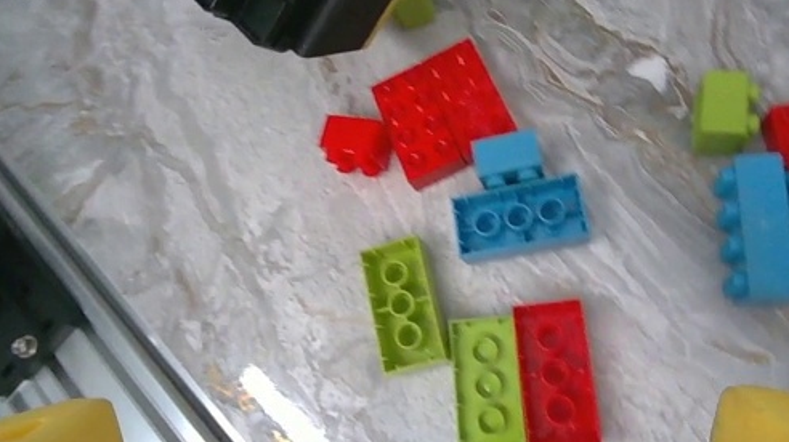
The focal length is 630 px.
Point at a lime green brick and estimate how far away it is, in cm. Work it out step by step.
Position in the image: (401, 298)
Edge pixels: (392, 243), (418, 366)
Apparent span = √((418 - 392)² + (366 - 243)²) = 126 px
Actual span ≈ 6.3 cm
Depth = focal length · actual span / apparent span = 630 · 6.3 / 126 = 31.5 cm
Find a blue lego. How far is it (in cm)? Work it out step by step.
Position in the image: (533, 216)
Edge pixels: (455, 231), (584, 206)
Apparent span = √((584 - 455)² + (231 - 206)²) = 131 px
Actual span ≈ 6.4 cm
Depth = focal length · actual span / apparent span = 630 · 6.4 / 131 = 30.8 cm
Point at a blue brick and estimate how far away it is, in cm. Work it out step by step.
Position in the image: (754, 216)
Edge pixels: (749, 154), (763, 304)
Apparent span = √((763 - 749)² + (304 - 154)²) = 151 px
Actual span ≈ 6.6 cm
Depth = focal length · actual span / apparent span = 630 · 6.6 / 151 = 27.5 cm
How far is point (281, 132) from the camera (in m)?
0.387
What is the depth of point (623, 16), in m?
0.348
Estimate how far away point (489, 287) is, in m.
0.322
